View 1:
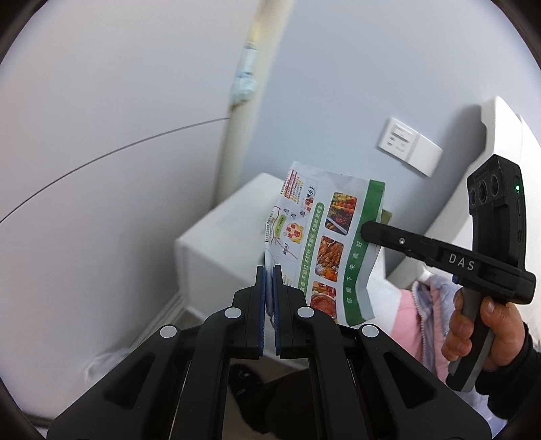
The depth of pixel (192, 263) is 342 mm.
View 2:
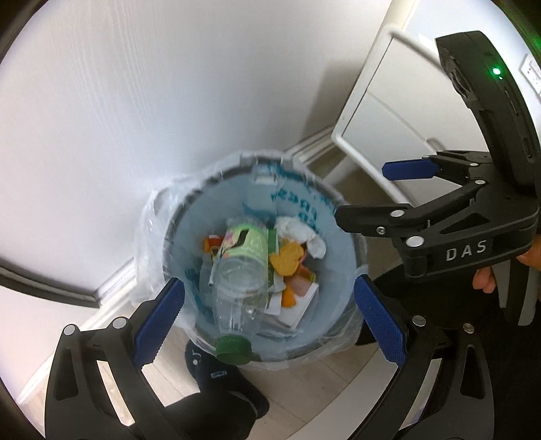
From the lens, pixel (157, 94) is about 181 mm away.
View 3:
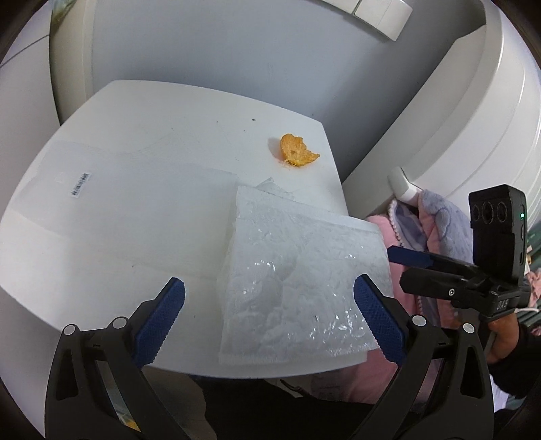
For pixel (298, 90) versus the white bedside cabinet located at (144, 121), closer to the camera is the white bedside cabinet located at (144, 121).
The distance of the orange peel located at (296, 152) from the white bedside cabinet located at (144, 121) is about 179 mm.
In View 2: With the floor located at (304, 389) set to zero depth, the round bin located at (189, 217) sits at -154 mm.
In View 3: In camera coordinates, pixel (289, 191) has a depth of 199 mm.
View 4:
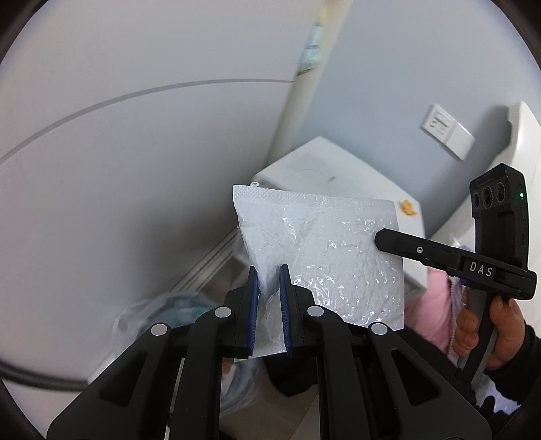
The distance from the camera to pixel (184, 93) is 231 mm.
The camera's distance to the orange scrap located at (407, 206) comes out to 432 mm.
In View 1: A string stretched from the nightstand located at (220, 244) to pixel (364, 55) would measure 534 mm.
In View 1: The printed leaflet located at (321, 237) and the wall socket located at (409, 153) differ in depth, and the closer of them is the printed leaflet.
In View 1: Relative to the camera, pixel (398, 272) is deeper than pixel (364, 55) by 189 mm.
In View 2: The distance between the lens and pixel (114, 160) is 196 mm.
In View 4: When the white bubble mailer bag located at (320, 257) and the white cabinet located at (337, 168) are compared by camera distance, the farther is the white cabinet.
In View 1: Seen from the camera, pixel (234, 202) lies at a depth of 435 mm.
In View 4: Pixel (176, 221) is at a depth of 404 mm.
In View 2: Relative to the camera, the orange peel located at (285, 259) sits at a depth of 309 mm.
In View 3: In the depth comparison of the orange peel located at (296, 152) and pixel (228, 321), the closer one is pixel (228, 321).
